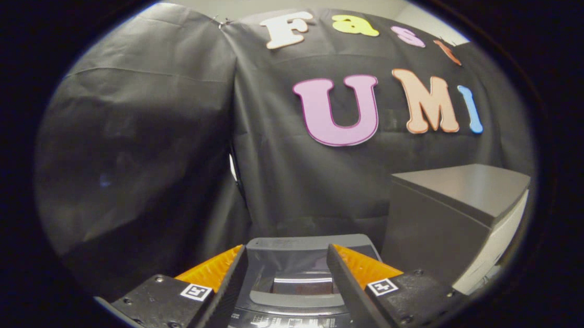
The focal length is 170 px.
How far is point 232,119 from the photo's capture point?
1.649 ft

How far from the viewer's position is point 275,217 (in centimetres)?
53.5

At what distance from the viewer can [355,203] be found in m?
0.488

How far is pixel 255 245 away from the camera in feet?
1.270

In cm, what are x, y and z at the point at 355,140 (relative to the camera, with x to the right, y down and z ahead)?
(18.5, -8.1, 47.5)

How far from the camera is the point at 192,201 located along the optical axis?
34.3cm

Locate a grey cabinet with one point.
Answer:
(451, 214)

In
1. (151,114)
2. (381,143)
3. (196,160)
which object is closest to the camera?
(151,114)

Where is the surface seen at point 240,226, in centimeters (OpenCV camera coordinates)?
(-16.1, 22.4, 48.7)

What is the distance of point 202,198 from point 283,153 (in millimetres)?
272

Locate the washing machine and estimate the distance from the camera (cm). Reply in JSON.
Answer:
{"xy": [292, 298], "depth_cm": 20.8}

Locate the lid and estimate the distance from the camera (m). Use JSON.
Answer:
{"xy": [305, 246], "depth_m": 0.369}

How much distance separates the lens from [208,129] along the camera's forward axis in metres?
0.390

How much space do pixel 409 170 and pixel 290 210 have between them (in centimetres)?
41.5

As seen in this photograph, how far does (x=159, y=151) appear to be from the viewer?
0.248m

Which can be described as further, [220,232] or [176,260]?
[220,232]

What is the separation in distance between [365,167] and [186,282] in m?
0.500

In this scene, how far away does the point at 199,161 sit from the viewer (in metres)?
0.368

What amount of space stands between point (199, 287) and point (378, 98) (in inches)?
23.52

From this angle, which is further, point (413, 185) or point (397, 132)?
point (397, 132)
